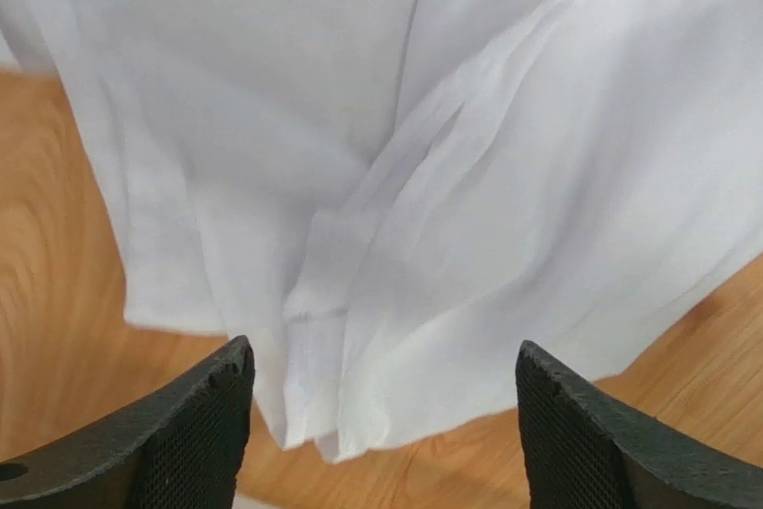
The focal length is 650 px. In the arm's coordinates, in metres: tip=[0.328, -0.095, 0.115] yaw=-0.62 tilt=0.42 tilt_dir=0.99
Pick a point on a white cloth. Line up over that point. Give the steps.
White cloth: pixel (459, 132)
Going straight down, the gripper lands at: (391, 199)
Offset right in the image ~ 0.025 m
Offset up in the image ~ 0.027 m
Image right, in the arm's axes = (cos(yaw), sin(yaw)) = (cos(-0.62), sin(-0.62)) = (0.814, -0.581)
Image up, in the arm's axes = (-sin(yaw), cos(yaw)) = (0.581, 0.814)
Move = offset right * image right + offset up * image up = 0.025 * (0.814, -0.581) + 0.027 * (0.581, 0.814) = (0.036, 0.007) m
Goal = tip + move = (0.328, -0.095) + (0.036, 0.007) = (0.364, -0.088) m
Distance to move = sqrt(0.036**2 + 0.007**2) = 0.037 m
Lined up before moving (within 0.02 m)? 0.037 >= 0.02, so no
